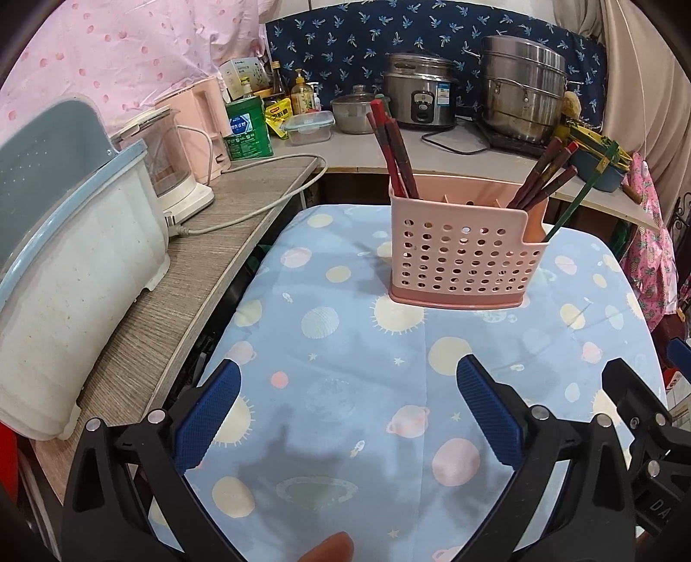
The camera sees the spot at (188, 94) at a depth of 15 in.
Relative to the camera, the spot at (390, 334) sits at a depth of 12 in.
Comparing the spot at (267, 285) with the spot at (484, 371), the object at greater depth is the spot at (267, 285).
The spot at (435, 427) sits 8 in from the camera.
The spot at (511, 235) has a depth from the camera of 9 in.
Seen from the camera, the spot at (201, 229) lies at a depth of 15 in.
